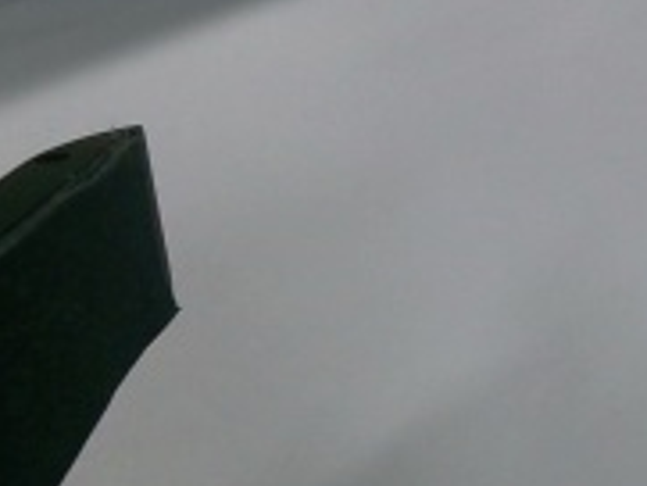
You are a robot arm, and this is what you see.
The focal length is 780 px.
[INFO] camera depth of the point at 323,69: 8.7 inches
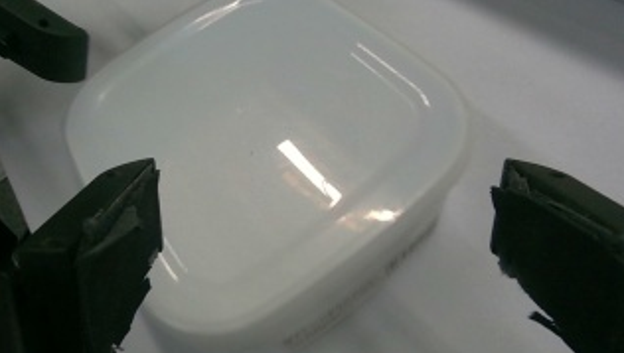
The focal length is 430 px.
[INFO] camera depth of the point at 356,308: 6.7 inches
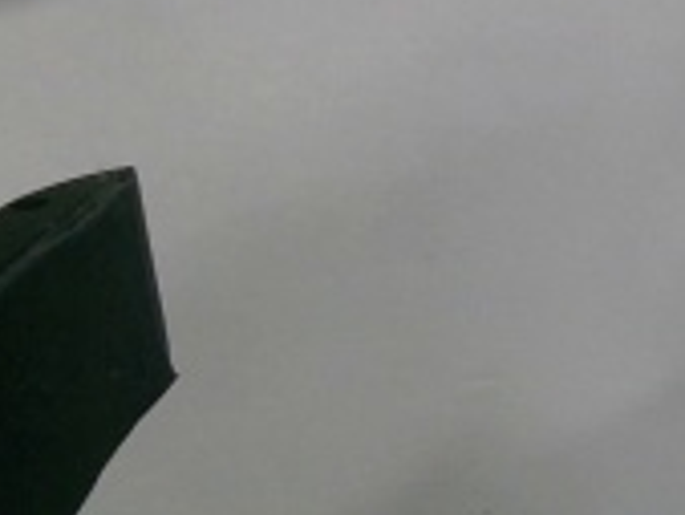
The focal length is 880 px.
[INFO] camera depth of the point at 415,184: 6.8 inches
